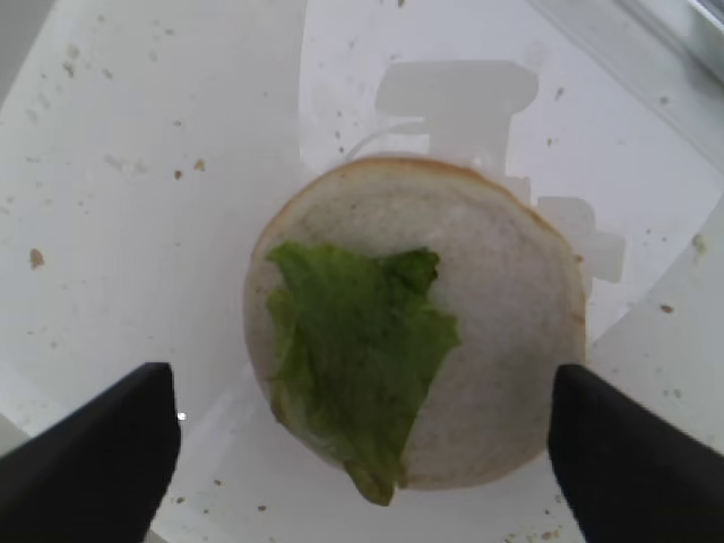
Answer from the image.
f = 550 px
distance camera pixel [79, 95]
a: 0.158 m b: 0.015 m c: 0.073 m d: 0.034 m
a
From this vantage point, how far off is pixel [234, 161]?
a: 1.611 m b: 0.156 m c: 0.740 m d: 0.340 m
b
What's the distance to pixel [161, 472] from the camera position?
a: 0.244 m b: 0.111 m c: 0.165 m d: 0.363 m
b
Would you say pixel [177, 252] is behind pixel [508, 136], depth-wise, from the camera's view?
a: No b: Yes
b
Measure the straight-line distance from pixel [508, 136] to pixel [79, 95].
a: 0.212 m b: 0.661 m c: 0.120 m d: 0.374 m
c
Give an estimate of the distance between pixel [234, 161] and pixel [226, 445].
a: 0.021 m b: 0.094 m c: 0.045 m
b
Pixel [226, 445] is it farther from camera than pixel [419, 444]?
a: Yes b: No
a
